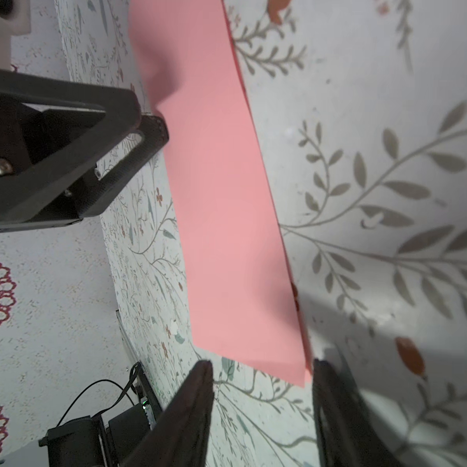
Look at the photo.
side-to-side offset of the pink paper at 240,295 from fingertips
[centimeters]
left: 1.0
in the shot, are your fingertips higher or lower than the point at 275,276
lower
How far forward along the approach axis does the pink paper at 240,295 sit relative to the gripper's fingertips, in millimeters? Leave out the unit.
43
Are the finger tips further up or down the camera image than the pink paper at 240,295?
down
